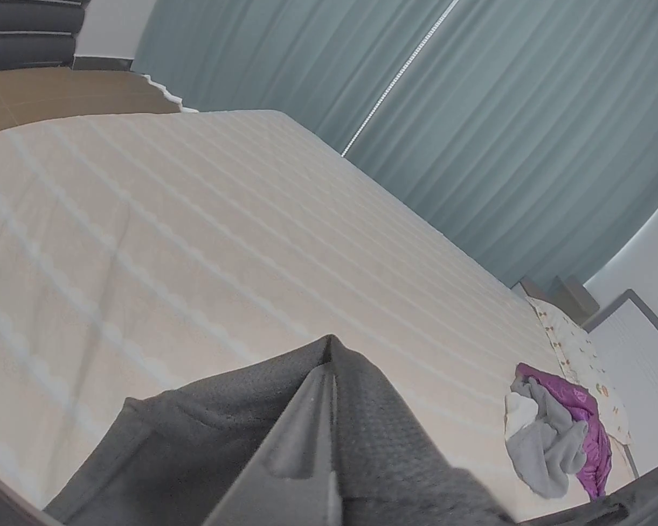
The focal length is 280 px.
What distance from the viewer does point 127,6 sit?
1.039 metres

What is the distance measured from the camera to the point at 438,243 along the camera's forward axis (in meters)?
1.019

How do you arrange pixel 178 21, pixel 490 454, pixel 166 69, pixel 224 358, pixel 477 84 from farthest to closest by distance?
pixel 166 69 → pixel 178 21 → pixel 477 84 → pixel 490 454 → pixel 224 358

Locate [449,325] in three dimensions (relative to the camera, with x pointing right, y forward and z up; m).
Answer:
(0.281, 0.620, -0.153)

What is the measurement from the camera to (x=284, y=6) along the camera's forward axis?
1074 millimetres

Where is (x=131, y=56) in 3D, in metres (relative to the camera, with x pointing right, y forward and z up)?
(-1.390, 1.358, 1.358)

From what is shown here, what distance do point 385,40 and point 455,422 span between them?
147.9cm

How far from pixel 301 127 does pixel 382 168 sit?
1.685ft

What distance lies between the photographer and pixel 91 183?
1.040 feet

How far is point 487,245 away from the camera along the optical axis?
144.3 cm

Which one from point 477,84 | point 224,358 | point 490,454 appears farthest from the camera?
point 477,84

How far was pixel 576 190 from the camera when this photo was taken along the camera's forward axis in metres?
1.147

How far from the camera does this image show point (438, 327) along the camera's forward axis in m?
0.588

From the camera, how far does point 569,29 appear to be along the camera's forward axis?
76.2 centimetres

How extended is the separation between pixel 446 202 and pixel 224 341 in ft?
4.504

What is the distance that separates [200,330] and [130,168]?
0.300 metres

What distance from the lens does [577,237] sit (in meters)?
1.268

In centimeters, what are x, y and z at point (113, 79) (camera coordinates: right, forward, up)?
(-136.1, 123.9, 107.7)

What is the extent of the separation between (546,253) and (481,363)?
124.9cm

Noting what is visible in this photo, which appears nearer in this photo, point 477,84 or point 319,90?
point 477,84

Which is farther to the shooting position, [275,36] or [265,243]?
[275,36]

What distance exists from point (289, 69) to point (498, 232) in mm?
1453
